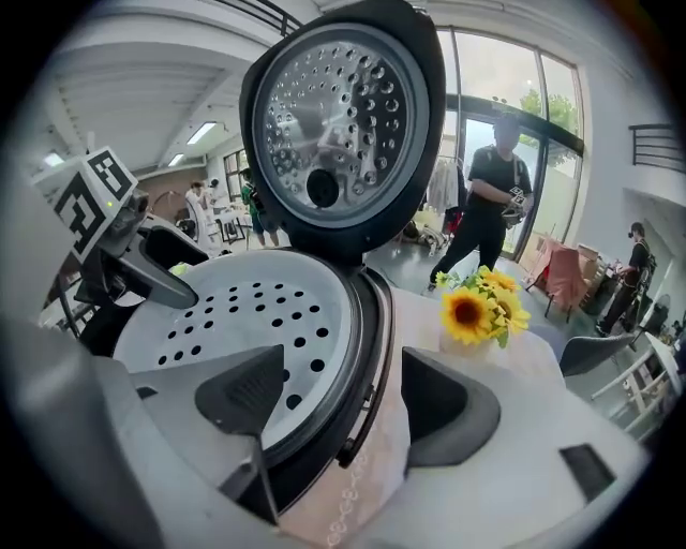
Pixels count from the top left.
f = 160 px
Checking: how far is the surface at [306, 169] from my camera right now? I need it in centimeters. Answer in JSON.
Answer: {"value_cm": 13.6}
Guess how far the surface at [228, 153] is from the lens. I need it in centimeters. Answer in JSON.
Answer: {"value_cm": 394.7}
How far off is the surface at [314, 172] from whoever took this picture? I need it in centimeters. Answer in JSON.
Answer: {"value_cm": 13.8}
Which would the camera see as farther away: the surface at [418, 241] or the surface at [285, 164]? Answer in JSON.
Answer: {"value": "surface at [418, 241]"}
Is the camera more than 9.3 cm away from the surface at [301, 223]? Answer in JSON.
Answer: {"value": true}
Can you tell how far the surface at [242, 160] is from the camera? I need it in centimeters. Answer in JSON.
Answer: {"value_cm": 398.9}
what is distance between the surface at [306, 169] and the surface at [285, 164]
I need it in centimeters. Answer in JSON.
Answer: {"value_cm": 3.0}
